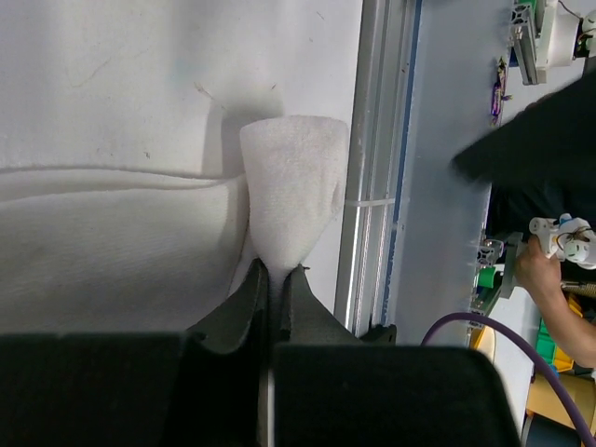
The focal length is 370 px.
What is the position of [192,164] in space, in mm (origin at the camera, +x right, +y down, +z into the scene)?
(-38, -23, 133)

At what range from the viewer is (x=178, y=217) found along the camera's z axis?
132mm

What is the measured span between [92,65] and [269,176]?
0.062 metres

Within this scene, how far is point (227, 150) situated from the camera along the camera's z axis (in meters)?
0.146

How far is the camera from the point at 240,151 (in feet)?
0.499

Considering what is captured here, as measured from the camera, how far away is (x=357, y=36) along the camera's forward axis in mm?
216

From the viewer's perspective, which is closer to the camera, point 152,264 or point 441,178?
point 152,264

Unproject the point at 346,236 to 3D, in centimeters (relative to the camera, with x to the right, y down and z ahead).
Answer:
(3.4, 0.7, 24.4)

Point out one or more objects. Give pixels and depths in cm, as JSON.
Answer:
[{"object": "plain white sock", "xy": [112, 242], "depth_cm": 11.3}]

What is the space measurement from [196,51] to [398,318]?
29.4 centimetres

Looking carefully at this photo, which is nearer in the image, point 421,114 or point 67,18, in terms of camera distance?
point 67,18

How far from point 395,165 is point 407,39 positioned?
9.4 centimetres

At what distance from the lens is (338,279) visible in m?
0.245

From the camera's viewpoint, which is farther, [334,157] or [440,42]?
[440,42]

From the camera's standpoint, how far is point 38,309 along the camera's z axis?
9.9 cm

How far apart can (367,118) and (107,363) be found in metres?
0.231

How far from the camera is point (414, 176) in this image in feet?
1.068

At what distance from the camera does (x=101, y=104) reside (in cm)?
10.4
